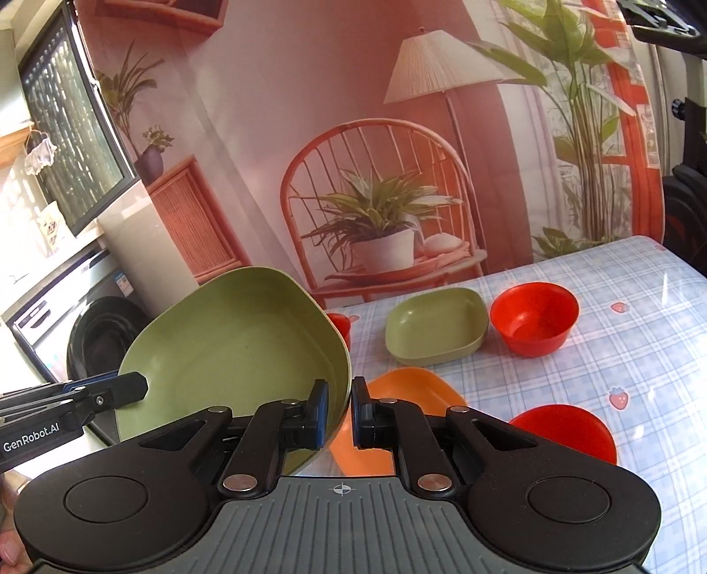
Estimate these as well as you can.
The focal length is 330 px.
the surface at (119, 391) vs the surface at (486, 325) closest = surface at (119, 391)
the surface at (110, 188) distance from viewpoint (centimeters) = 122.7
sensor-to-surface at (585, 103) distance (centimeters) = 43.8
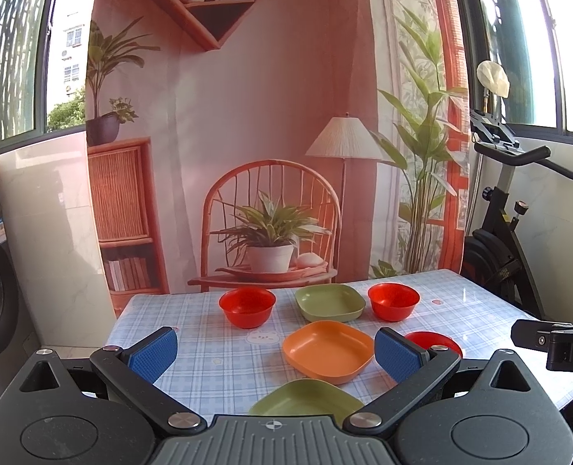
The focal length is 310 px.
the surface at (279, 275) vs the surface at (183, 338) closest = surface at (183, 338)
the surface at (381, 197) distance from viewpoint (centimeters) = 88.8
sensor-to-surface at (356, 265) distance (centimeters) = 94.6
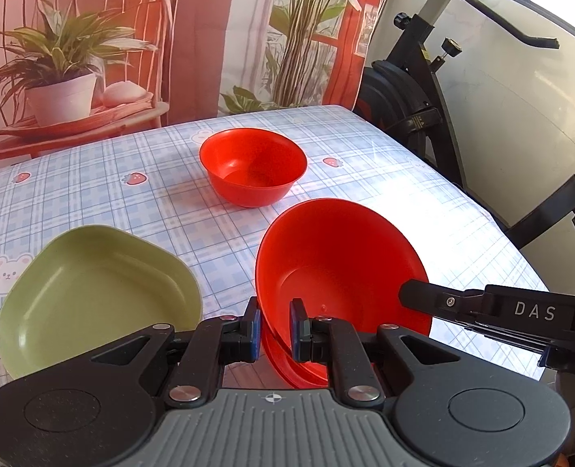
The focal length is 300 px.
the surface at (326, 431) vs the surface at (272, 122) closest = surface at (326, 431)
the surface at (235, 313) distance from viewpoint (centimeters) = 22.8
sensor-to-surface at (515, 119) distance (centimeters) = 68.3
